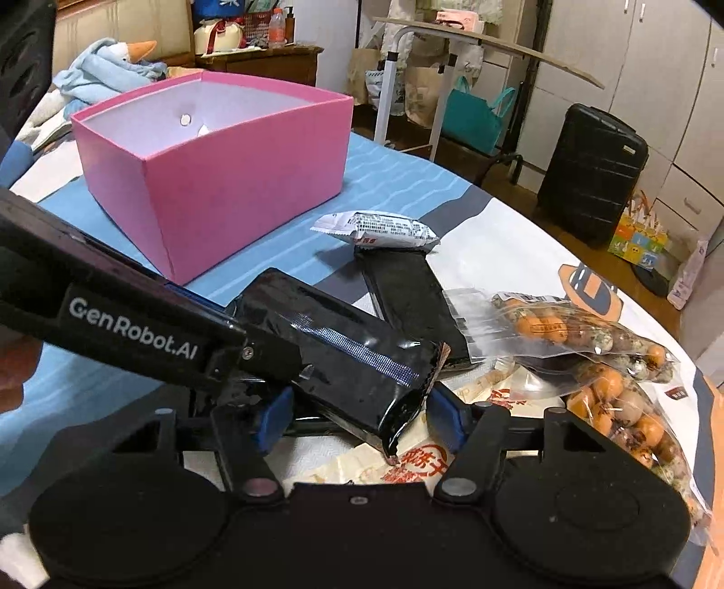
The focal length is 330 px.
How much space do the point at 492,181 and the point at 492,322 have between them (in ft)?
4.835

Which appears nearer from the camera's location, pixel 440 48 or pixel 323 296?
pixel 323 296

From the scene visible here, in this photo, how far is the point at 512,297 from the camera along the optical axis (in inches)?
8.13

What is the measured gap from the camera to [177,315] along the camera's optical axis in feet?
0.278

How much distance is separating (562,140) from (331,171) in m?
1.212

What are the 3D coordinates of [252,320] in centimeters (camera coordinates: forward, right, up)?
(15.8, -5.1, -0.3)

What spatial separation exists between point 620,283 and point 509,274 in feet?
3.929

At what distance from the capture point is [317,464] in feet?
0.525

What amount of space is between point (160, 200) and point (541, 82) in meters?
1.586

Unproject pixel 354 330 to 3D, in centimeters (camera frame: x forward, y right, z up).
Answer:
(15.1, -0.2, -0.7)

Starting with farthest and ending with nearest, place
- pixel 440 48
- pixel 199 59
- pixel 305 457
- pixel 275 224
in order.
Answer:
pixel 440 48
pixel 199 59
pixel 275 224
pixel 305 457

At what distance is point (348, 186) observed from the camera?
359mm

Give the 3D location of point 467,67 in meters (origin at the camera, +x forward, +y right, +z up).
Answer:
(1.233, 0.524, 1.178)

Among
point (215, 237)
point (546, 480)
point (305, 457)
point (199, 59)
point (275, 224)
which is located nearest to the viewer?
point (546, 480)

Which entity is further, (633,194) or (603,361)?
(633,194)

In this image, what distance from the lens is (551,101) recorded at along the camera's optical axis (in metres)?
1.079

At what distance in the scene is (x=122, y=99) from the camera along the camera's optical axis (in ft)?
0.958

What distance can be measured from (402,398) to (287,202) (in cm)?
22.1

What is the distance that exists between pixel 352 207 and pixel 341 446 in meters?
0.240

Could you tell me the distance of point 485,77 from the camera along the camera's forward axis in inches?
50.88

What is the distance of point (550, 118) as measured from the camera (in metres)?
1.137

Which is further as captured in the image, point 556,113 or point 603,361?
point 556,113

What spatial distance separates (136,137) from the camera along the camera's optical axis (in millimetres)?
346
